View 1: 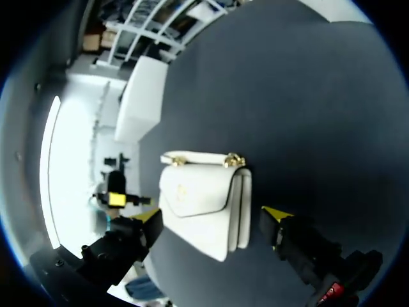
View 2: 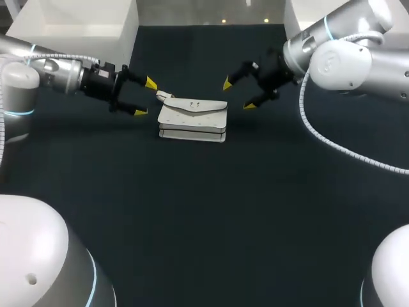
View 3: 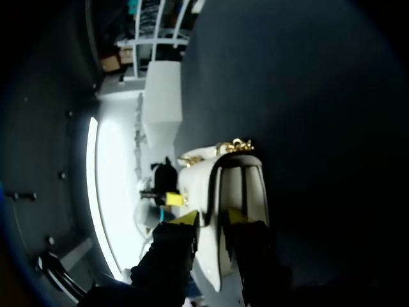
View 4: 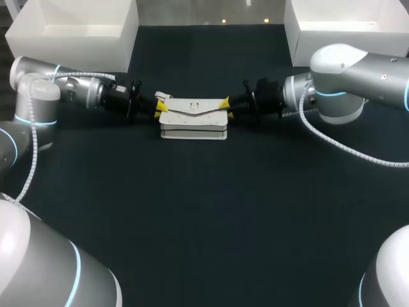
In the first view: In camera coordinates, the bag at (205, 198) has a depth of 17.7 cm.
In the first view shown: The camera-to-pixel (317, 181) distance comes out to 12.5 cm.
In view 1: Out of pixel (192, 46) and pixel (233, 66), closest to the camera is pixel (233, 66).
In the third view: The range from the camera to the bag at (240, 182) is 10.7 cm.
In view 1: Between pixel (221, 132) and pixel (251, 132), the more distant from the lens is pixel (221, 132).
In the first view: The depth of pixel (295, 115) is 15.0 cm.
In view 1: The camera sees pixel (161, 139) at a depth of 44.0 cm.
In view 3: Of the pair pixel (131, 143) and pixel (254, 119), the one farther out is pixel (131, 143).
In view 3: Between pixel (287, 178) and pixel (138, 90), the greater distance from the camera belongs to pixel (138, 90).
